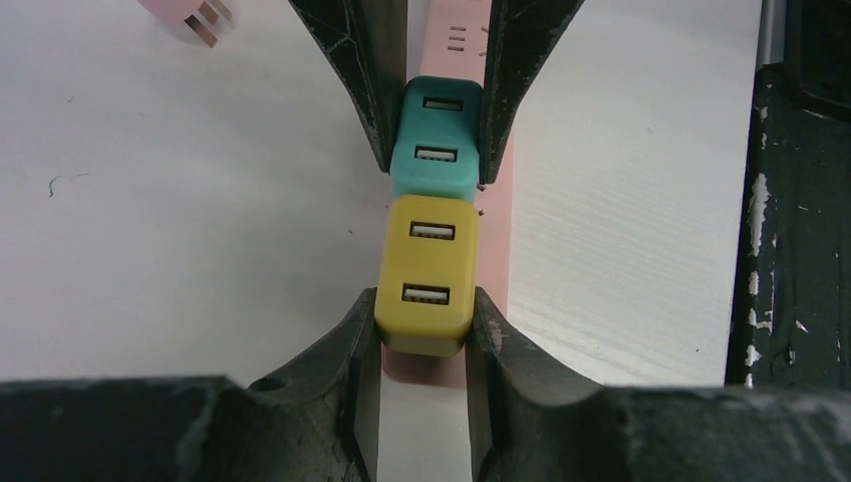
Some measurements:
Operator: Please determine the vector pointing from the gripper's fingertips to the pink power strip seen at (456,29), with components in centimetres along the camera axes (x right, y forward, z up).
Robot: (1.3, 5.5, 11.9)
